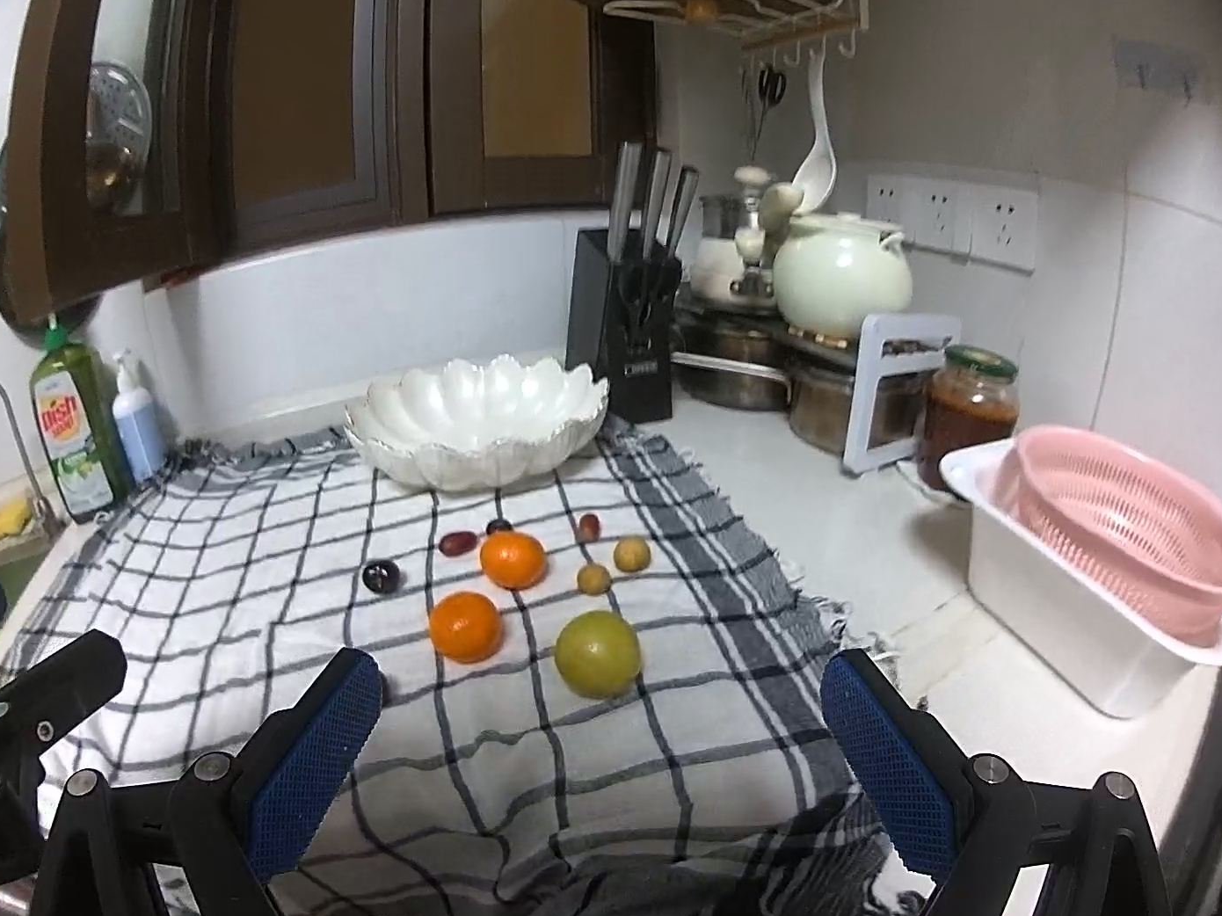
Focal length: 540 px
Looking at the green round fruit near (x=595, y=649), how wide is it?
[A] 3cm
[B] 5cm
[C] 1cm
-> [B] 5cm
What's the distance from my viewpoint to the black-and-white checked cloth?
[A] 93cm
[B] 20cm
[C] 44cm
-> [B] 20cm
